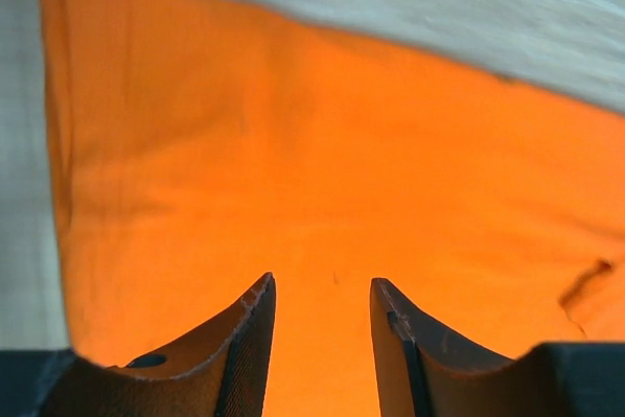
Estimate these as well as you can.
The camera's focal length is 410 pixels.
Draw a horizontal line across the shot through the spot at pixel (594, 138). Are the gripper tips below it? Yes.
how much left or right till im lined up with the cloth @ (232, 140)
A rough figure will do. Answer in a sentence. The arm's lateral step to align the jaws with the cloth is 2 in to the left.
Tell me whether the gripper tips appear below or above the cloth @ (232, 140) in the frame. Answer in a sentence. In the frame, the gripper tips are below the cloth @ (232, 140).
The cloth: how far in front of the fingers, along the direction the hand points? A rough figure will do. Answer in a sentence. The cloth lies ahead of the gripper tips, along the gripper axis, by 3 in.
